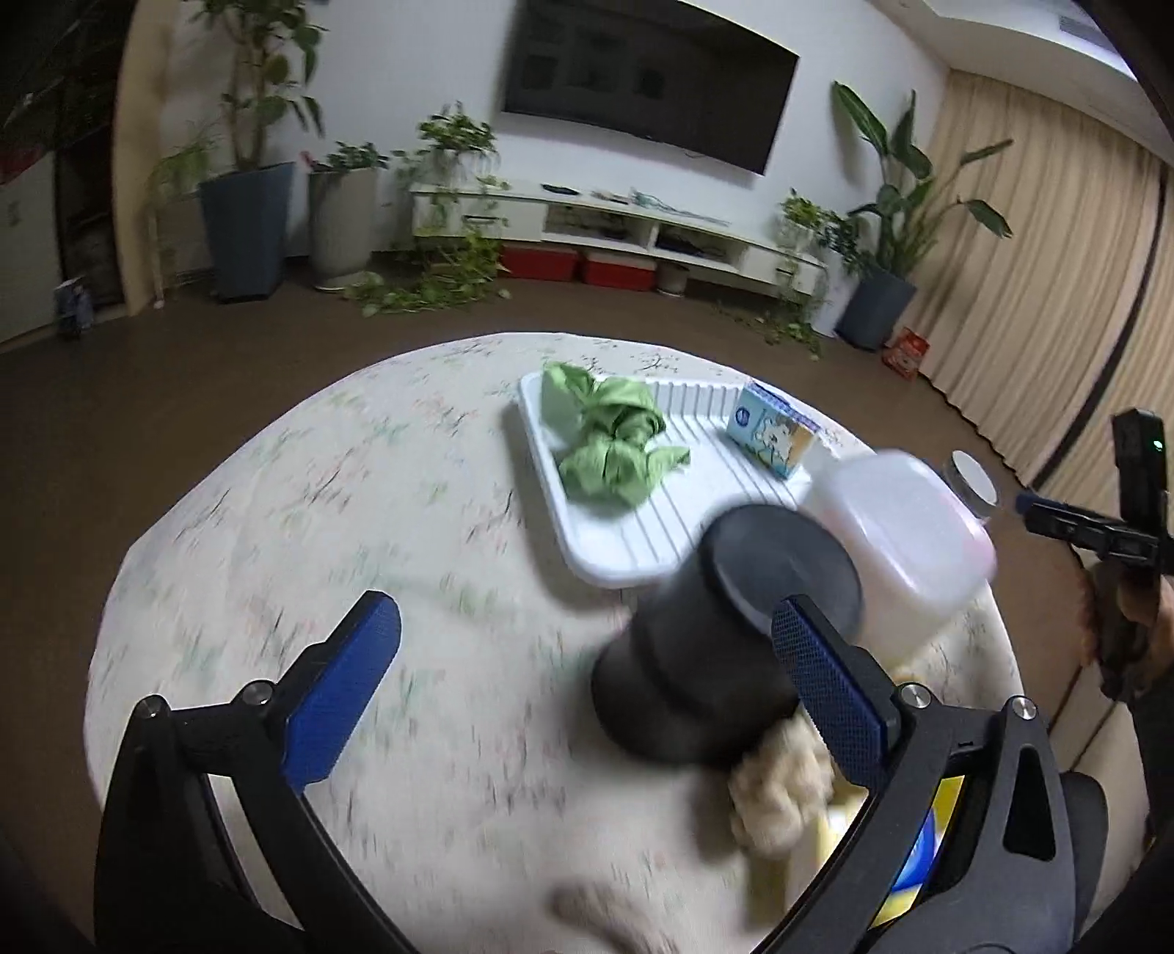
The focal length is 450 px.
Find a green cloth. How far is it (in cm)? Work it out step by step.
Position in the image: (609, 461)
Opposite edges: (600, 496), (624, 378)
Size in pixels = sqrt((624 - 600)^2 + (496 - 378)^2) = 120 px
True size ≈ 8.1 cm
Depth = focal length * true size / size in pixels = 450 * 8.1 / 120 = 30.4 cm
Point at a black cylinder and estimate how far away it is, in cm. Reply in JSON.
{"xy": [690, 684], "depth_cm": 14.6}
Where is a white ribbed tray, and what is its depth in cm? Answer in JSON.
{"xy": [613, 544], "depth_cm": 27.7}
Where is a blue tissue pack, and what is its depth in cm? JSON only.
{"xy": [764, 425], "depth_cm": 36.6}
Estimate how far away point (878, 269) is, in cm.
198.1
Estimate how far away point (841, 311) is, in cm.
223.3
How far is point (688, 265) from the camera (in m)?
2.034
